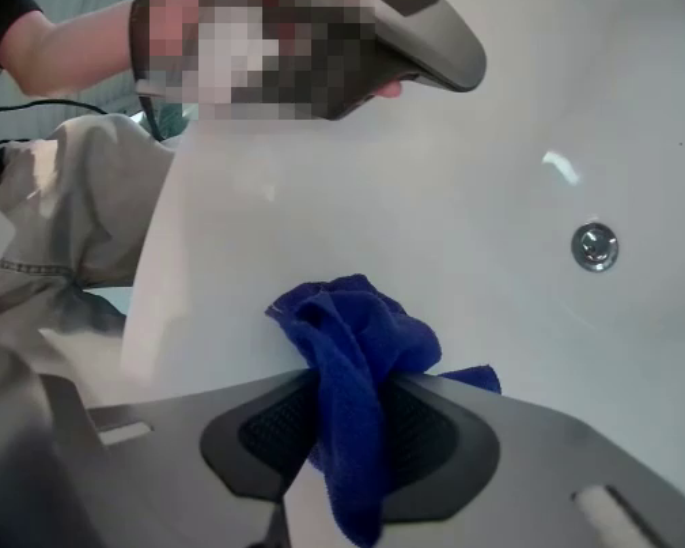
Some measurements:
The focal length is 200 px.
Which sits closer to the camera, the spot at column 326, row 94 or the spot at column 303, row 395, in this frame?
the spot at column 303, row 395
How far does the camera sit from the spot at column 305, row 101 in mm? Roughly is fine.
108 mm
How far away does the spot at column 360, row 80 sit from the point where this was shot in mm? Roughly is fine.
91 mm
